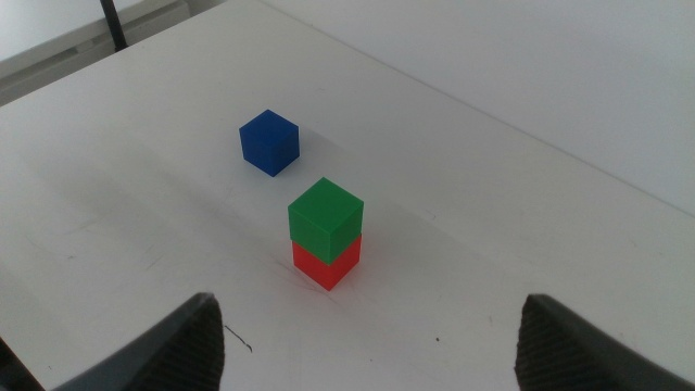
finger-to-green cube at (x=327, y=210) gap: 33.0 cm.
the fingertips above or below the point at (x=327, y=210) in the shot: Below.
